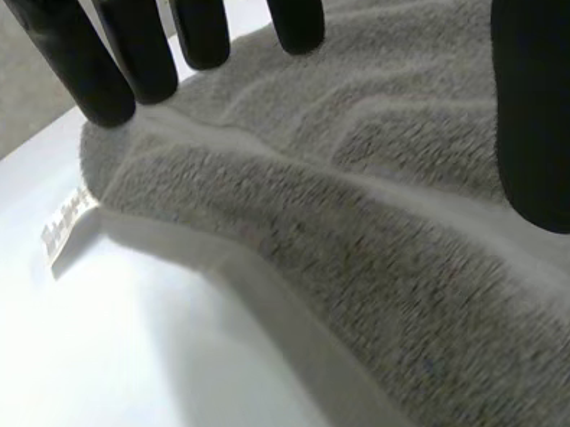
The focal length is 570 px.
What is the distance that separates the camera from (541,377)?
0.472 feet

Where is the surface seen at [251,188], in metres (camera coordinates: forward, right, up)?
(0.252, -0.015, 0.011)

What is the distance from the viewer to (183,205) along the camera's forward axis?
0.278 m

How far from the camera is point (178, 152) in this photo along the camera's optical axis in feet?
0.935

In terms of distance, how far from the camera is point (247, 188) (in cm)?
25.3

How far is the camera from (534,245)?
0.562 ft

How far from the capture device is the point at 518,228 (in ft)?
0.586

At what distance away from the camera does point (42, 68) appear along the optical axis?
2.173 ft

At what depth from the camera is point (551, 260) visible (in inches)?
6.49

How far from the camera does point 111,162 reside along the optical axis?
0.332 metres
